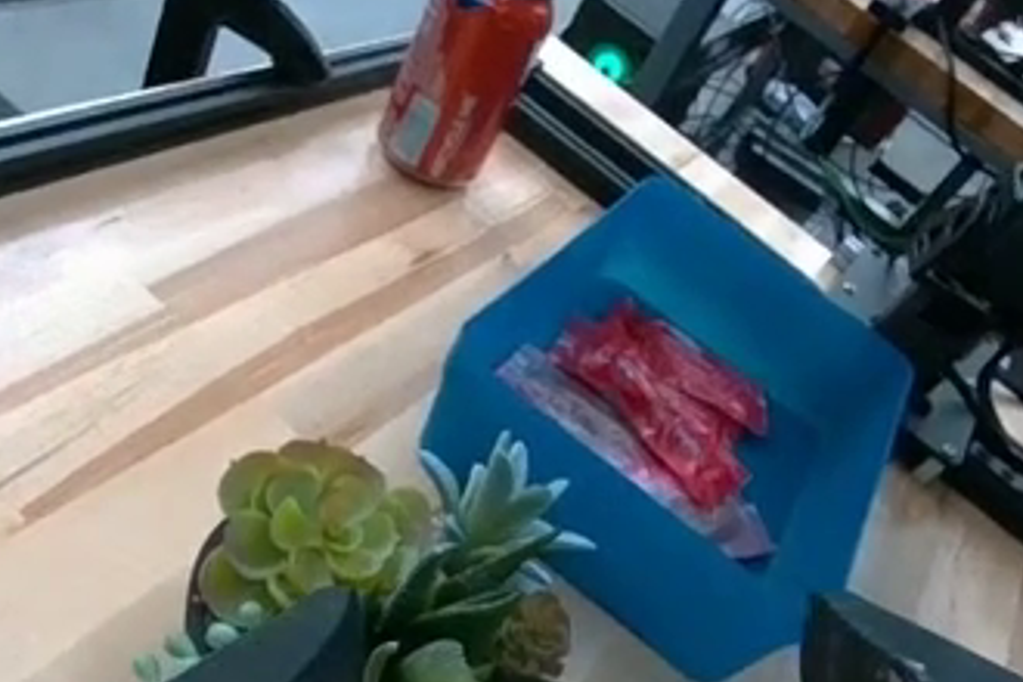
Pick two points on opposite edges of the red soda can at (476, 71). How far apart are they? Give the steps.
True size ≈ 6.3 cm
Opposite edges: (413, 40), (519, 92)
Size in the image = √((519 - 413)² + (92 - 40)²) = 118 px
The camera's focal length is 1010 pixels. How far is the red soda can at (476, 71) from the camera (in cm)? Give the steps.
Distance = focal length × true size / size in the image = 1010 × 6.3 / 118 = 53.9 cm
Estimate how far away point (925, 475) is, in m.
0.62
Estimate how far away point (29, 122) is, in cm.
44.9
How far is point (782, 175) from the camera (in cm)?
251.0
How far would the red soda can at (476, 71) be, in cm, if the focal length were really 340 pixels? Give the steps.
Distance = focal length × true size / size in the image = 340 × 6.3 / 118 = 18.2 cm
